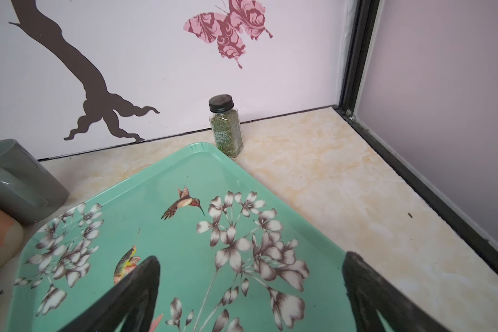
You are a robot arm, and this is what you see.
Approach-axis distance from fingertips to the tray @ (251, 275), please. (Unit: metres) ~0.068 m
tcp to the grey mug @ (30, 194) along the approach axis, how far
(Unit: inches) ~7.0 in
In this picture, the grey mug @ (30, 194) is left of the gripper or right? left
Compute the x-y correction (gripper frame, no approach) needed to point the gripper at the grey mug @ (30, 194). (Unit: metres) 0.340 m to the left, then 0.092 m down
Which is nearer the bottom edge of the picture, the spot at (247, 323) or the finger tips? the spot at (247, 323)
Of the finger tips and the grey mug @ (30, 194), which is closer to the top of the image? the grey mug @ (30, 194)
